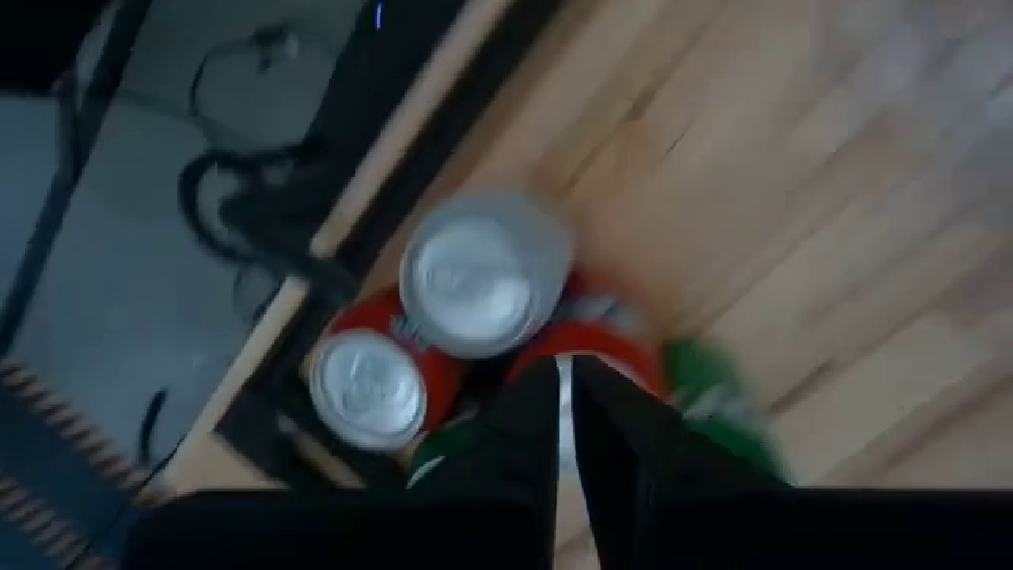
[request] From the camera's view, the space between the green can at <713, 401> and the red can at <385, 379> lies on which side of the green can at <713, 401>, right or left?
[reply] Left.
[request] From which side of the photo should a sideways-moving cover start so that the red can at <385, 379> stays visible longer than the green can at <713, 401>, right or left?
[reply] Right.
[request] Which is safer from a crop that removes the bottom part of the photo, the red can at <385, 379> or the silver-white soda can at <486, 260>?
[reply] The silver-white soda can.
